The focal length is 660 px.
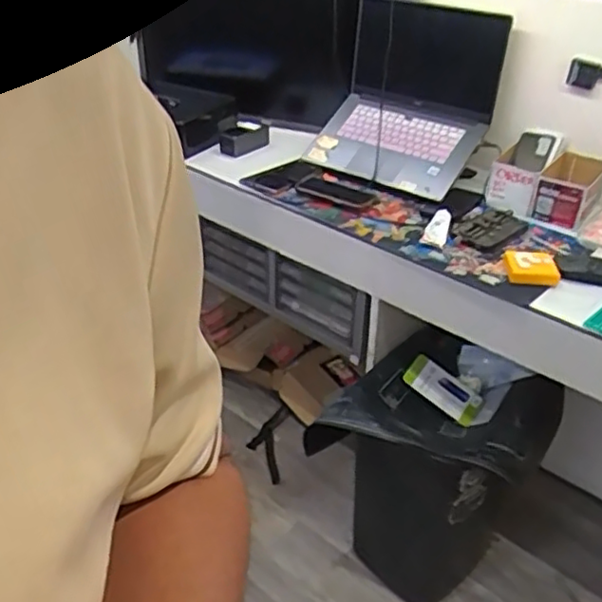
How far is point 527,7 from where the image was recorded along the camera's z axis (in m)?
1.094

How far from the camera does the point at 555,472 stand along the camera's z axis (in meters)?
1.703

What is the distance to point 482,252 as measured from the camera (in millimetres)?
1101

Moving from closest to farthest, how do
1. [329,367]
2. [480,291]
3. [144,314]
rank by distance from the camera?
[144,314], [480,291], [329,367]

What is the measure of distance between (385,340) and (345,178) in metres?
0.330

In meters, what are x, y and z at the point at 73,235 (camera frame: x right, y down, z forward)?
(-0.070, -0.020, 0.205)

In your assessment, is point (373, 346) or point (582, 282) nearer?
point (582, 282)

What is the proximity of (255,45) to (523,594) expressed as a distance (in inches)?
53.25

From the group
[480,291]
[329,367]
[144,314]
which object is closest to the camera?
[144,314]

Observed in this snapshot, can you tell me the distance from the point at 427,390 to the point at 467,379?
9.8 cm

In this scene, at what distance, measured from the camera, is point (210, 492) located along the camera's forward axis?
0.334 metres

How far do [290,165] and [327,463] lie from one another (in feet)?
2.571

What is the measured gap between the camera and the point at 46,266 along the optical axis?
19.8cm

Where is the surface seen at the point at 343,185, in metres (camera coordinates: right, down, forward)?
(0.083, -0.226, 1.293)

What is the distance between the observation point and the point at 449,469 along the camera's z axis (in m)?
1.151

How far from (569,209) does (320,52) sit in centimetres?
59.4

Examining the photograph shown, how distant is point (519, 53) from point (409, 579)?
3.676 feet

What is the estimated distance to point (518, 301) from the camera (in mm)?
1011

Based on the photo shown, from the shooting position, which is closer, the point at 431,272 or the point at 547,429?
the point at 431,272

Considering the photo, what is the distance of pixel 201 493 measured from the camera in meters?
0.329

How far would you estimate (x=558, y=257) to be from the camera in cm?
111.6

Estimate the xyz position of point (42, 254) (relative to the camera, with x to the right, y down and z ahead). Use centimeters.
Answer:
(-7.7, -1.4, 19.8)

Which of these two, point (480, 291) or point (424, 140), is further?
point (424, 140)
